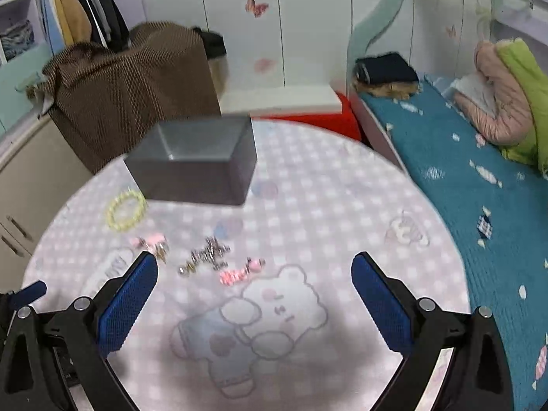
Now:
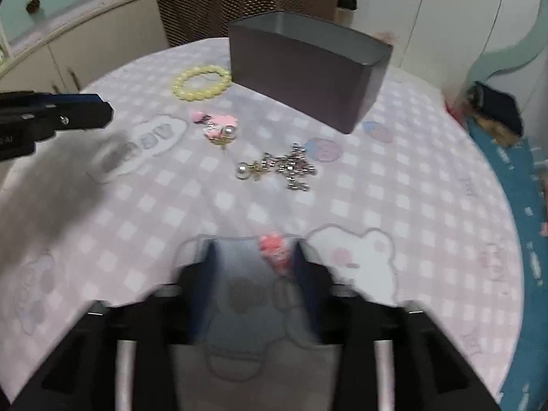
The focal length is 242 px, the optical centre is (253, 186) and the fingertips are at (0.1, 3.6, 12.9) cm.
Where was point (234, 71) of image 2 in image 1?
[145, 193]
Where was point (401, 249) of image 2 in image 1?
[310, 269]
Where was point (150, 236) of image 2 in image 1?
[148, 337]
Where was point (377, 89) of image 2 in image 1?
[251, 156]
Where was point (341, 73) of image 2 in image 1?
[214, 172]
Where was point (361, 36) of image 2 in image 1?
[224, 122]
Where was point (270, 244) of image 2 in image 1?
[221, 308]
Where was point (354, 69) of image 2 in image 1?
[222, 167]
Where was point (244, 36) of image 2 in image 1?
[138, 167]
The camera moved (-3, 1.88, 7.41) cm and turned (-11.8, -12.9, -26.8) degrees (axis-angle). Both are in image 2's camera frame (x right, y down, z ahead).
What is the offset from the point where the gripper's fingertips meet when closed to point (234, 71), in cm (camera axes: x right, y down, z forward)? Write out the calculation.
In image 1: (145, 193)
Lens distortion: too large to triangulate
Depth ~ 23.3 cm
Right of the camera ~ -1.9 cm
Down from the camera ~ -12.1 cm
Offset = (right, down, depth) - fingertips = (-1.9, -12.1, 23.3) - (0.1, 3.6, 12.9) = (-2.0, -15.7, 10.4) cm
Is that point where the fingertips would close? no
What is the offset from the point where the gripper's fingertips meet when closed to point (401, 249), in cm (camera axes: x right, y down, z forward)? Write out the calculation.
In image 1: (310, 269)
Lens distortion: too large to triangulate
Depth ~ 13.3 cm
Right of the camera ~ 9.7 cm
Down from the camera ~ 4.1 cm
Offset = (right, down, depth) - fingertips = (9.7, 4.1, 13.3) - (0.1, 3.6, 12.9) = (9.6, 0.5, 0.4) cm
Is that point where the fingertips would close? no
